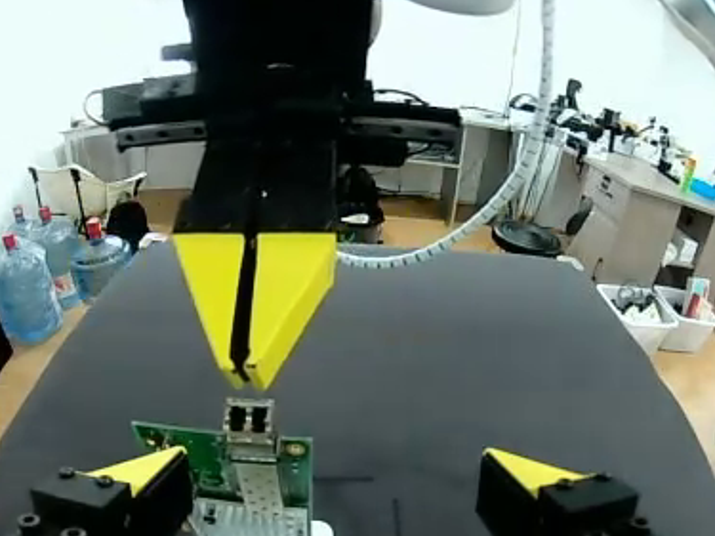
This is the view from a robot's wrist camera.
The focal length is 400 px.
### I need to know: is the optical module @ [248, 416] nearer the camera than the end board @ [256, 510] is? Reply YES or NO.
YES

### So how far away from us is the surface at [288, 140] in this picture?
Around 162 mm

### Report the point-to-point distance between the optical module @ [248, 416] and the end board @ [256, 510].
Around 57 mm

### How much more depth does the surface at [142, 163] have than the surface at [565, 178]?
Around 774 mm

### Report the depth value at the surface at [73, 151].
Around 2107 mm

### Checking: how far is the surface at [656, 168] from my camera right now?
Around 2143 mm

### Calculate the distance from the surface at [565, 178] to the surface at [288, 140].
Around 2211 mm

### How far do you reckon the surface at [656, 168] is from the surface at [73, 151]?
Around 3930 mm

